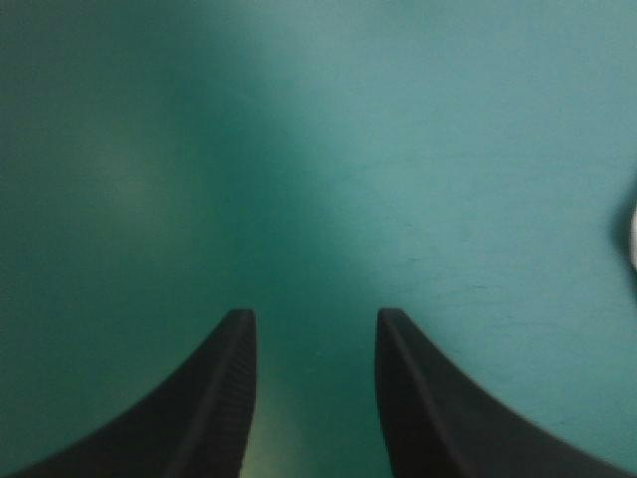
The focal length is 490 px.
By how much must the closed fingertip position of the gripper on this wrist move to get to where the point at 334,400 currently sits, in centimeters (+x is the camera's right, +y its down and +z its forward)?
(1.2, 9.1, 20.5)

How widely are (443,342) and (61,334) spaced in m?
0.277

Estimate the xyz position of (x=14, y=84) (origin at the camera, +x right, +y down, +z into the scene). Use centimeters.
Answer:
(-25.3, -11.0, 42.0)

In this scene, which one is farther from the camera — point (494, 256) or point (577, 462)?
point (494, 256)

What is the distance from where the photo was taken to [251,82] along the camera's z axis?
37.6 centimetres

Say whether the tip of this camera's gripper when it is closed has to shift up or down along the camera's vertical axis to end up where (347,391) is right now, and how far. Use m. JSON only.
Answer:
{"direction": "down", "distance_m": 0.085}

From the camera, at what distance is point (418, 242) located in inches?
13.03

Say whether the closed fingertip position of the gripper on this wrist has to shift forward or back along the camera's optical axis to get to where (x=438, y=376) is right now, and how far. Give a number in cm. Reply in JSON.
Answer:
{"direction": "back", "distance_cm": 3.5}

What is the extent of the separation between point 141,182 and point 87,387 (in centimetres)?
15.5

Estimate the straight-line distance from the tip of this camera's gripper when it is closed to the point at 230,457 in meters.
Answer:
0.036

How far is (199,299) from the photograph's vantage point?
355 mm

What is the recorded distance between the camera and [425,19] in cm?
35.7

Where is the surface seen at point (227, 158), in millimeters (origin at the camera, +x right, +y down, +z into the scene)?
(-65, -42, 369)

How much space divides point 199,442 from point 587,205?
1.025 feet

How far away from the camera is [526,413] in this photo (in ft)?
0.988

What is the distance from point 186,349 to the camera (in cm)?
35.0

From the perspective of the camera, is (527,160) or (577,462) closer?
(577,462)

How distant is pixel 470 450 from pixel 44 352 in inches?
15.18

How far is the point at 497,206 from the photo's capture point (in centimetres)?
32.5

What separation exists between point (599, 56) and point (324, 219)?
0.211m

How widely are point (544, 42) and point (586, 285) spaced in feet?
0.537

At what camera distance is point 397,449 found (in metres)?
0.098

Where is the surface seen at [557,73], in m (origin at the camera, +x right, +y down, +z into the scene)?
(0.162, -0.094, 0.331)

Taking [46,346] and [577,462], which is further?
[46,346]

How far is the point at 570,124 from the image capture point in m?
0.324
